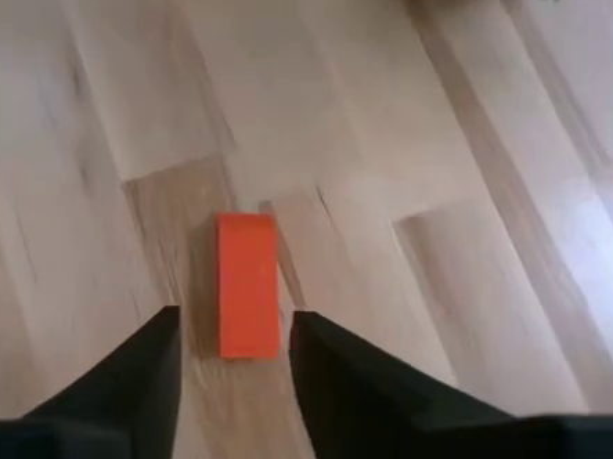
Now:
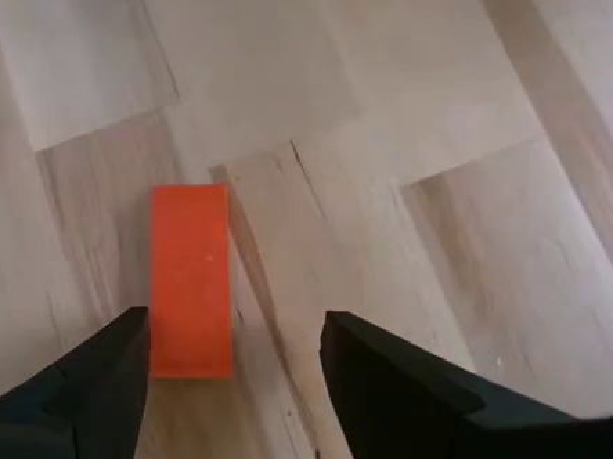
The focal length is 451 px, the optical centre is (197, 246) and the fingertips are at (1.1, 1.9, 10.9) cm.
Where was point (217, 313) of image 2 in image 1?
[268, 310]
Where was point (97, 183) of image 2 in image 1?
[172, 208]
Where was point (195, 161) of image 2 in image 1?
[247, 195]
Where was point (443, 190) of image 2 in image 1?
[422, 226]
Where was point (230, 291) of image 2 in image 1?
[277, 294]
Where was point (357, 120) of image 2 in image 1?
[362, 172]
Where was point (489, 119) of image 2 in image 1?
[451, 177]
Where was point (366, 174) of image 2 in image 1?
[369, 212]
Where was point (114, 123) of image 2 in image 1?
[185, 163]
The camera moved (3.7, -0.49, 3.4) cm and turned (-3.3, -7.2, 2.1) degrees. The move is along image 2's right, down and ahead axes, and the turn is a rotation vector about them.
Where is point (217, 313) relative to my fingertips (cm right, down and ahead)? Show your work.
Same point in image 1: (268, 310)
Lens distortion: small
Without the rotation = (268, 310) rotated by (3.3, 7.2, -2.1) degrees = (329, 281)
Shift in x = 329 − 217 = 112 px
Pixels from centre = 329 − 197 = 132 px
Depth = (focal length × move right − pixels from centre × move ahead) ÷ shift = (451 × 3.7 − 132 × 3.4) ÷ 112 = (1668.7 − 448.8) ÷ 112 = 1219.9 ÷ 112 = 10.9 cm
Right of the camera = (x − centre x) × depth ÷ focal length = (217 − 197) × 10.9 ÷ 451 = 0.5 cm
Down from the camera = (y − centre y) × depth ÷ focal length = (313 − 246) × 10.9 ÷ 451 = 1.6 cm
Offset = (right, down, depth) − fingertips = (0.5, 1.6, 10.9) − (1.1, 1.9, 10.9) = (-0.6, -0.3, 0.0) cm
Between the fingers? yes
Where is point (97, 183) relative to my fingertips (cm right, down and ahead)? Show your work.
Same point in image 1: (172, 208)
Lens distortion: small
Without the rotation = (172, 208) rotated by (3.3, 7.2, -2.1) degrees = (227, 182)
Shift in x = 227 − 97 = 130 px
Pixels from centre = 227 − 197 = 30 px
Depth = (focal length × move right − pixels from centre × move ahead) ÷ shift = (451 × 3.7 − 30 × 3.4) ÷ 130 = (1668.7 − 102) ÷ 130 = 1566.7 ÷ 130 = 12.1 cm
Right of the camera = (x − centre x) × depth ÷ focal length = (97 − 197) × 12.1 ÷ 451 = -2.7 cm
Down from the camera = (y − centre y) × depth ÷ focal length = (183 − 246) × 12.1 ÷ 451 = -1.7 cm
Offset = (right, down, depth) − fingertips = (-2.7, -1.7, 12.1) − (1.1, 1.9, 10.9) = (-3.8, -3.6, 1.2) cm
Between the fingers? no
